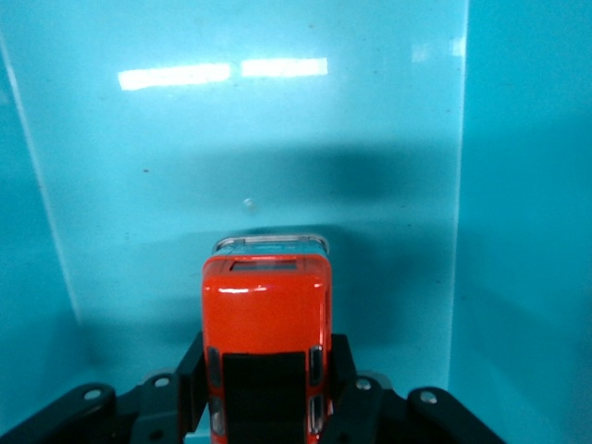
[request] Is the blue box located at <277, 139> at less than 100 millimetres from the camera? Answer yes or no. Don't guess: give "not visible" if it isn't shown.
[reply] no
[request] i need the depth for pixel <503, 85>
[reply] 147 millimetres
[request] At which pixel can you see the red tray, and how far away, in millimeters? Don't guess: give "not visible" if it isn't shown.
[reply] not visible
